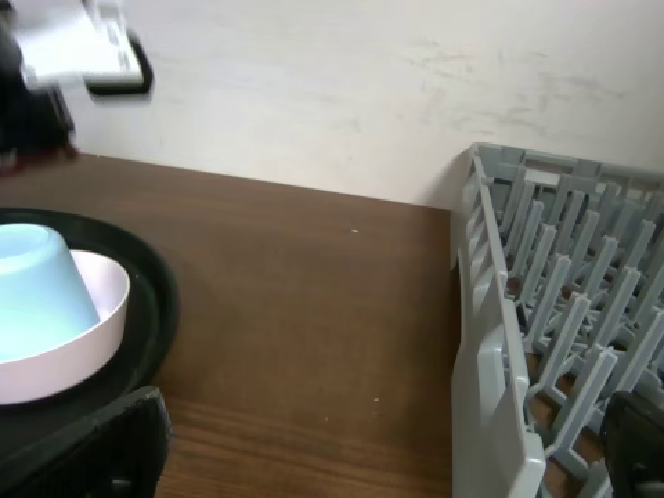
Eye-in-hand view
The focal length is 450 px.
Operator: What lateral offset do the fingertips have to make up to be aligned with the white bowl at x=3, y=382?
Robot: Left by 22.0cm.
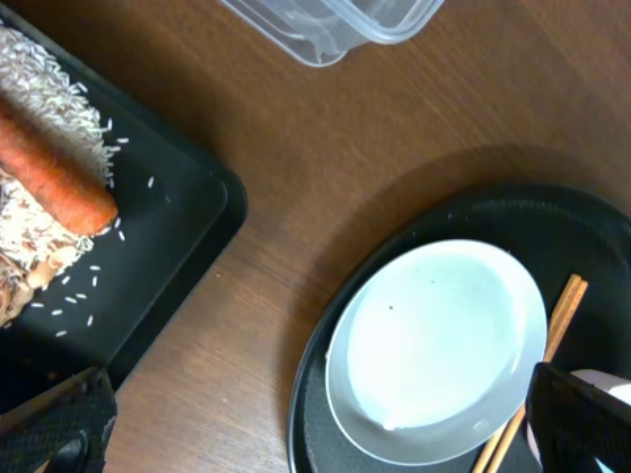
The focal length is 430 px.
Operator: What lateral offset do the fingertips have to make up to be aligned with the white bowl at x=438, y=343?
Robot: Right by 9.2cm.
